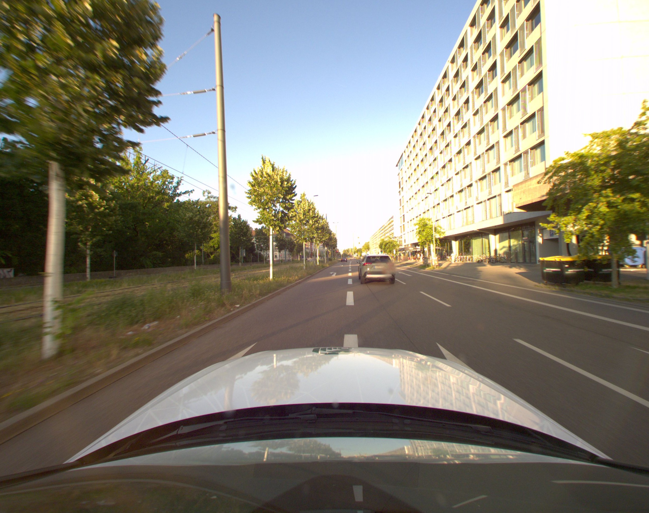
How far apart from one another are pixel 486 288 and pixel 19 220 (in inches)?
1375

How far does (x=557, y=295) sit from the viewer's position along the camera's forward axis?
8.99 meters

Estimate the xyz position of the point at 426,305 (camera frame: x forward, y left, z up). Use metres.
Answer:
(7.29, -2.91, -1.49)

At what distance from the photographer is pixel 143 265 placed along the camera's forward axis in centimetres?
3148

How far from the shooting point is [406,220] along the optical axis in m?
78.2

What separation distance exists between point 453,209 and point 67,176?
137ft

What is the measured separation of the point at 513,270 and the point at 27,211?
132 feet

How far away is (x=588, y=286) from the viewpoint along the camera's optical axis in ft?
32.2

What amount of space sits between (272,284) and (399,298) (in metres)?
5.55

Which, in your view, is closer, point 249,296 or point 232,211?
point 249,296

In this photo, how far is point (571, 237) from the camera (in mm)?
9960

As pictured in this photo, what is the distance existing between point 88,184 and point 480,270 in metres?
24.1

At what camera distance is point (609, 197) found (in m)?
8.33

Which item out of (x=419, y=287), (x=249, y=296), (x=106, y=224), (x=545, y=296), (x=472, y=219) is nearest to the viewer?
(x=249, y=296)

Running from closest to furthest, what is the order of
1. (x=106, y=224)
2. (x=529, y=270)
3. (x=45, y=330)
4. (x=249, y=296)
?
1. (x=45, y=330)
2. (x=249, y=296)
3. (x=106, y=224)
4. (x=529, y=270)

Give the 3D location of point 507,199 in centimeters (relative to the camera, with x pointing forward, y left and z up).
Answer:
(2496, -1836, 560)

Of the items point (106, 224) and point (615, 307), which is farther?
point (106, 224)

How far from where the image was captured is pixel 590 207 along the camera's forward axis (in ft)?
31.3

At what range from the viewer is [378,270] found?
1212cm

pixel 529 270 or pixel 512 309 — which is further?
pixel 529 270

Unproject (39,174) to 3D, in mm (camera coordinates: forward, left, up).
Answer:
(4030, 4807, 1316)

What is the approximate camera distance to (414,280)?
1494cm

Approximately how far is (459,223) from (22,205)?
4753cm
